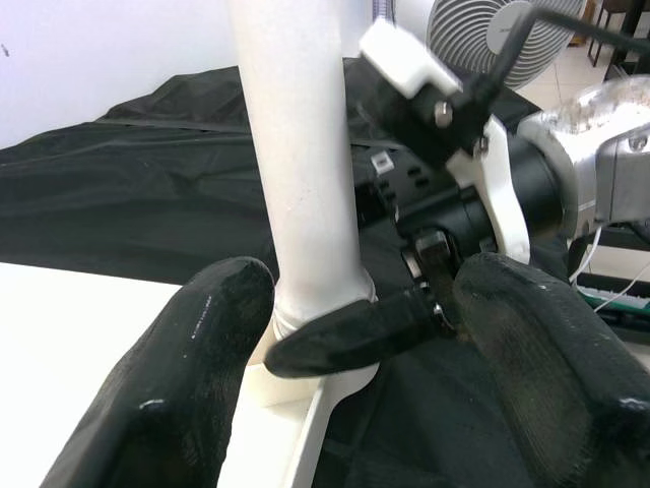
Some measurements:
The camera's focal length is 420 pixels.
Would you say the spot at [213, 355] sits under 0.2 m away from the camera? Answer yes or no.
Answer: Yes
Would you say the spot at [193, 462] sits under 0.1 m away from the camera? Answer yes or no.
Answer: Yes
Would you say the spot at [368, 458] sits under 0.11 m away from the camera? Answer yes or no.
Answer: No
Would you say the spot at [89, 246] sits under 0.1 m away from the camera? Answer yes or no.
Answer: No
Would you say the spot at [305, 64] sits under 0.06 m away from the camera? Answer yes or no.
Answer: No
Would you say the spot at [454, 252] sits under 0.075 m away from the camera? Answer yes or no.
Answer: No
If I'm looking through this camera, how far away is the spot at [391, 448]? No need to be exact. Tell me briefly.
Answer: Maybe 0.21 m.
Distance from the spot at [368, 458] to the spot at [213, 355]? No need to be exact. Tell me briefly.
Answer: Roughly 0.17 m.
